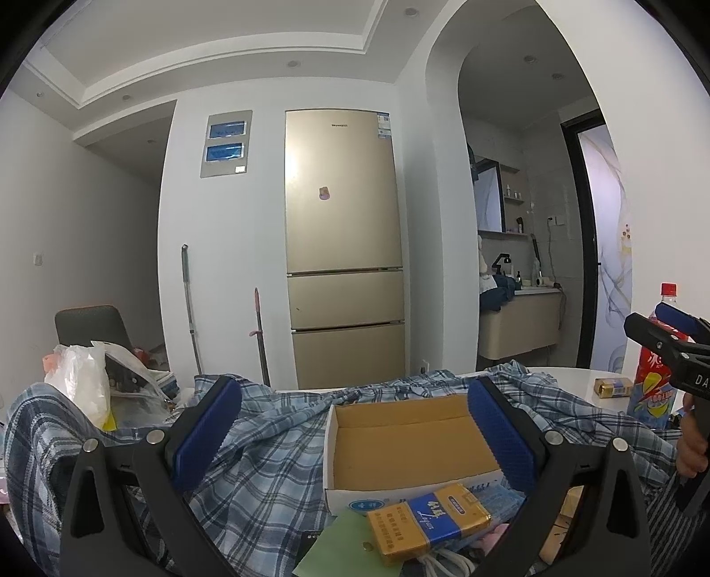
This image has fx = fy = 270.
range to the surface at (557,121) ... 145 centimeters
farthest of the surface at (441,349) and the surface at (399,478) ... The surface at (441,349)
camera range to the surface at (148,249) ... 282 centimeters
depth to the surface at (517,162) ... 194 centimeters
the surface at (529,337) depth value ... 150 centimeters
range the surface at (148,249) to the surface at (517,162) ... 427 centimeters
line length the surface at (529,337) to the surface at (557,121) ... 178 centimeters
